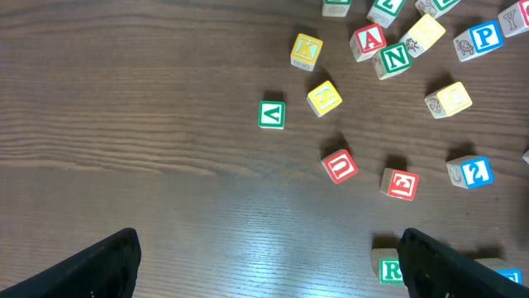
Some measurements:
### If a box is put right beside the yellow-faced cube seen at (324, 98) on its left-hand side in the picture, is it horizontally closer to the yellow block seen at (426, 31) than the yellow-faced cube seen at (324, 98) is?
no

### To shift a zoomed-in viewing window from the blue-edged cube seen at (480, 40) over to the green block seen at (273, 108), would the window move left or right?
left

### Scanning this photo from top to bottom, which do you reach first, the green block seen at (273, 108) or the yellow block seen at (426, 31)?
the yellow block

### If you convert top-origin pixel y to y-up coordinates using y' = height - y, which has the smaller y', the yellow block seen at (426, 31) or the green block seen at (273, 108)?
the green block

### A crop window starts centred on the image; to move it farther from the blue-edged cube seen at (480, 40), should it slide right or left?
left

